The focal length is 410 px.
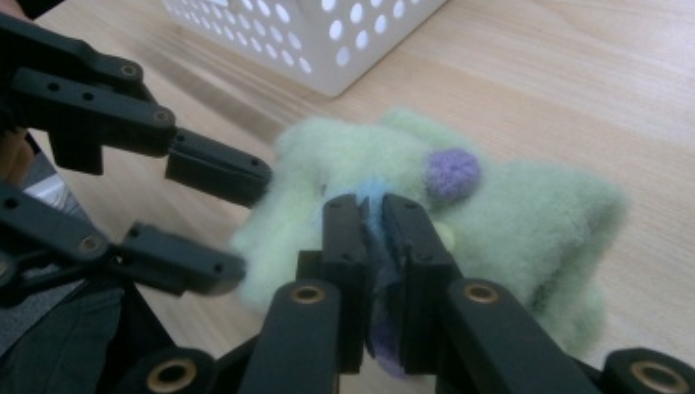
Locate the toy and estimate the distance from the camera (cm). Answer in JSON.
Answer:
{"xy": [517, 210], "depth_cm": 11.1}

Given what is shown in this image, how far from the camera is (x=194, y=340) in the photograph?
163 millimetres

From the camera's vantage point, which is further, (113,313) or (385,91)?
(113,313)

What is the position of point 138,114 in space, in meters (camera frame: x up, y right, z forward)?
(0.028, -0.072, 0.137)

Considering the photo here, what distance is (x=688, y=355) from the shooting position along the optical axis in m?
0.12

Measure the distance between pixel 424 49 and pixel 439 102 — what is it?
4.5 centimetres

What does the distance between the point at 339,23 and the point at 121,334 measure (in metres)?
0.24

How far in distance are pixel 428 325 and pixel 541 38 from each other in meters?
0.20

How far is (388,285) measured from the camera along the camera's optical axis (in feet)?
0.28

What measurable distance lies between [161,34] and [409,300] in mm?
333

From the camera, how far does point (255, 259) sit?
0.425 feet

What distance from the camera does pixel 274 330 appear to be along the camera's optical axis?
0.198 ft

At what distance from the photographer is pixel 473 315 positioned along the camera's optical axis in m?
0.06

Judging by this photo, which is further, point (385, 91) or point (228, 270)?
point (385, 91)

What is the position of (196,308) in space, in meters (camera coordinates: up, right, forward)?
(-0.048, -0.065, 0.172)

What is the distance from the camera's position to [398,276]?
0.08 m

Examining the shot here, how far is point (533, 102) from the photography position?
19.3 centimetres

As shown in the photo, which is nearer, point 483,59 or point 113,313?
point 483,59
